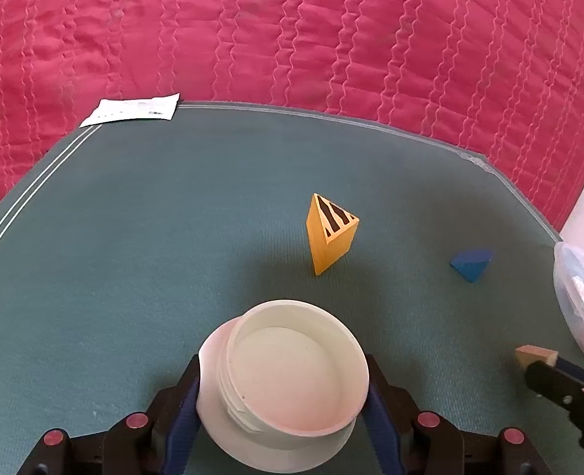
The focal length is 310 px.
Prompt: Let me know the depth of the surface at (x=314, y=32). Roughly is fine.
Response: Approximately 44 centimeters

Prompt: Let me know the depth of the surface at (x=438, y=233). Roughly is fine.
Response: Approximately 27 centimeters

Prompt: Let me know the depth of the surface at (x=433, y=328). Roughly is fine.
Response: Approximately 18 centimeters

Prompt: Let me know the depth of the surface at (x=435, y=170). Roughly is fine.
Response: Approximately 41 centimeters

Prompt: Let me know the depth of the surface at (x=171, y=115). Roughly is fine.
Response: Approximately 40 centimeters

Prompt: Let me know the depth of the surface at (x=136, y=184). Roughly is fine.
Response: Approximately 25 centimeters

